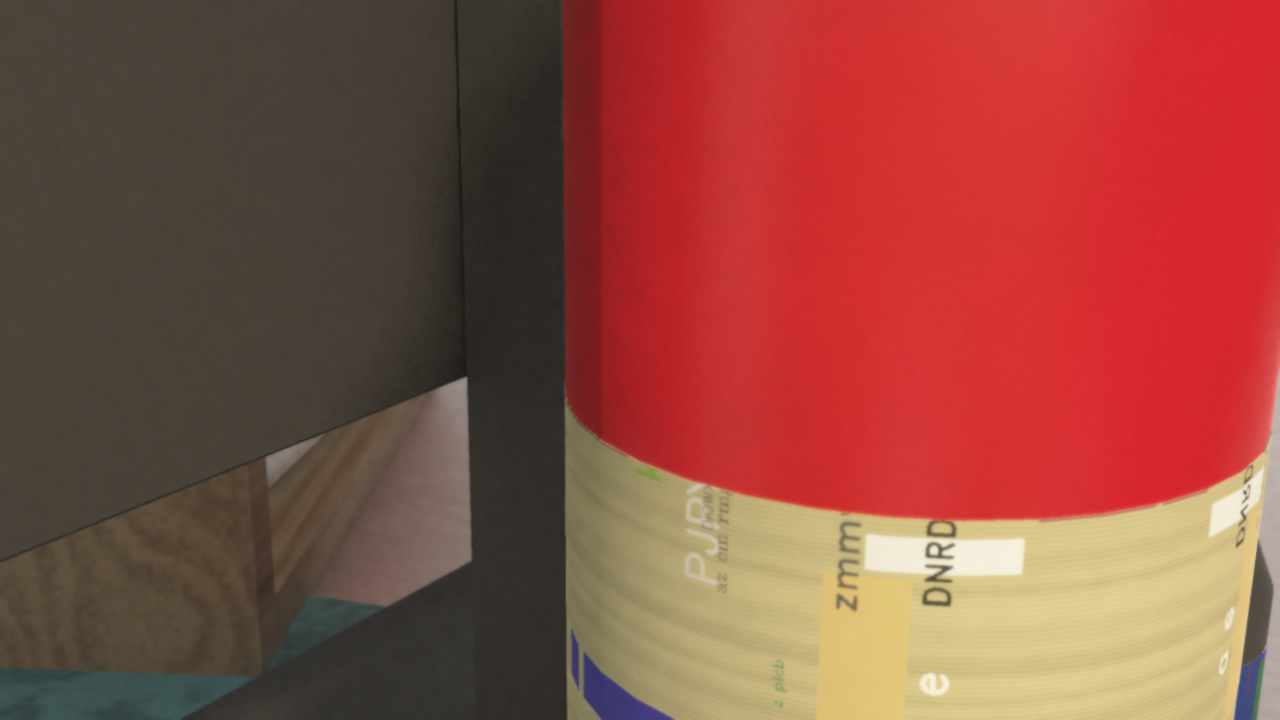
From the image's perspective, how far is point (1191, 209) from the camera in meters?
0.16

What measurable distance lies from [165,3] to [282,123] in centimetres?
3.3

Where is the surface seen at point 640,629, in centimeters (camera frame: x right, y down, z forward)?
(0.0, 3.1, 18.7)

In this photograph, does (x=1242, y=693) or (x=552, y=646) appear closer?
(x=1242, y=693)

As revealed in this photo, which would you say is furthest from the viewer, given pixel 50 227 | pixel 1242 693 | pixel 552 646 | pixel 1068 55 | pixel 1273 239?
pixel 552 646

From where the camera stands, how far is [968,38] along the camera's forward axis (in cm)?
15.1

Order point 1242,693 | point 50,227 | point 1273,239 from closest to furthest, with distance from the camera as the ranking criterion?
point 1273,239 < point 50,227 < point 1242,693

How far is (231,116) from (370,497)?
1.047ft

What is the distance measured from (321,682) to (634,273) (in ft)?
0.93

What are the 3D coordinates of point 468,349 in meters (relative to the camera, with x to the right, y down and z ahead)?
(-0.036, -0.002, 0.338)

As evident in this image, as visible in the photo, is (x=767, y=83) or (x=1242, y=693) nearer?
(x=767, y=83)

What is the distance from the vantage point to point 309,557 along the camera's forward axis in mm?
501

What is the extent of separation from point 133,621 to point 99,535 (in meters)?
0.03

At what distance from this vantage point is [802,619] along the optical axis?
17.2cm

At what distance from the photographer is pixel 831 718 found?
17.4 cm

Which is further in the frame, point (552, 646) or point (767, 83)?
point (552, 646)

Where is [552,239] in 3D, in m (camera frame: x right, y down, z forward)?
(-0.017, -0.024, 0.319)

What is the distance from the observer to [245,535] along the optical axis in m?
0.44

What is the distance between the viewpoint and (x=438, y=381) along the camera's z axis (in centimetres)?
33.5

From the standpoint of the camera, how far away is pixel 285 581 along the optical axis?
47.4cm

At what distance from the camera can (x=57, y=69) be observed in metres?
0.24

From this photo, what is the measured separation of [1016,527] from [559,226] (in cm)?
16.7

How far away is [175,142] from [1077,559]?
0.548ft
